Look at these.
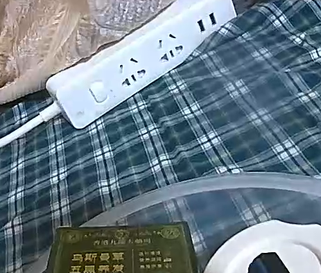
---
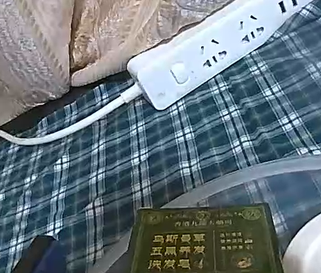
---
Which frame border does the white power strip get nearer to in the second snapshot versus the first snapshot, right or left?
right
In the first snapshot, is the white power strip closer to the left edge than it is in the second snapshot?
yes
